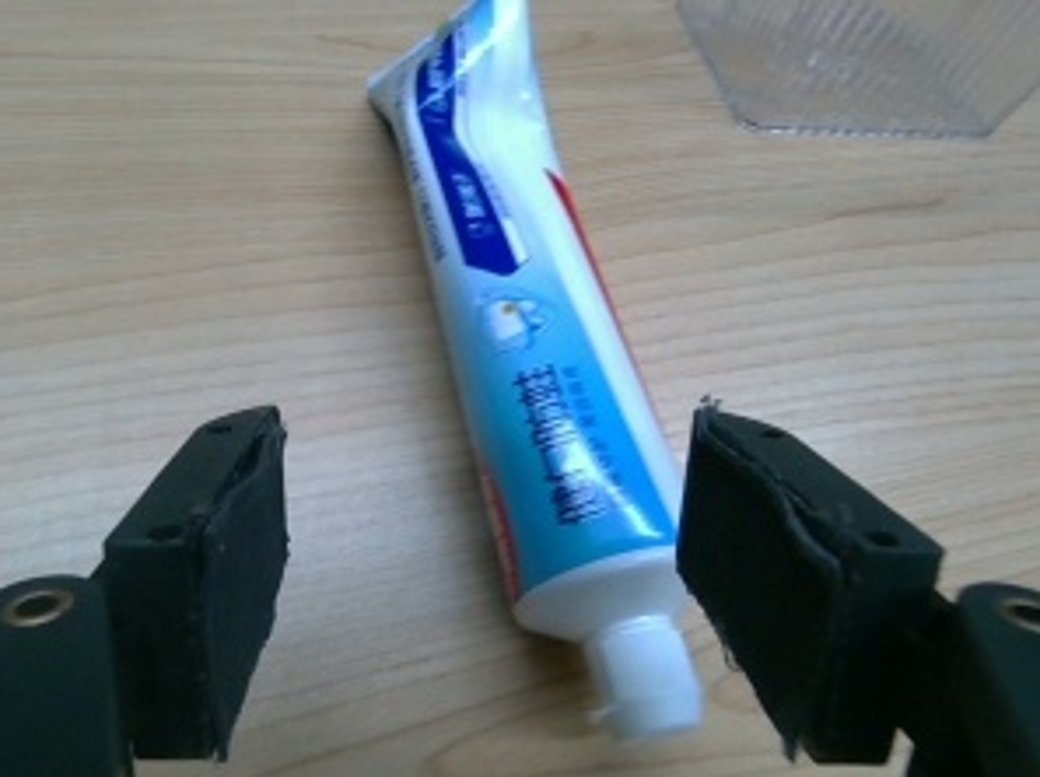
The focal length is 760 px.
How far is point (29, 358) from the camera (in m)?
0.176
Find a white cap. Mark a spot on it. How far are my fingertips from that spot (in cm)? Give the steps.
Where the fingertips would meet: pixel (478, 471), depth ≈ 11.4 cm
White cap: pixel (642, 680), depth ≈ 13.1 cm
Forward = object depth - fingertip depth = 13.1 - 11.4 = 1.7 cm
Right of the fingertips ≈ 3.0 cm
Down from the fingertips ≈ 3.7 cm
Total distance = sqrt(forward^2 + right^2 + down^2) = sqrt(1.7^2 + 3.0^2 + 3.7^2) = 5.1 cm
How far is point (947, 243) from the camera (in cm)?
23.8
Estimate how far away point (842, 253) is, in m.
0.229
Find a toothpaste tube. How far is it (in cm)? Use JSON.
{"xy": [548, 421], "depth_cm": 14.0}
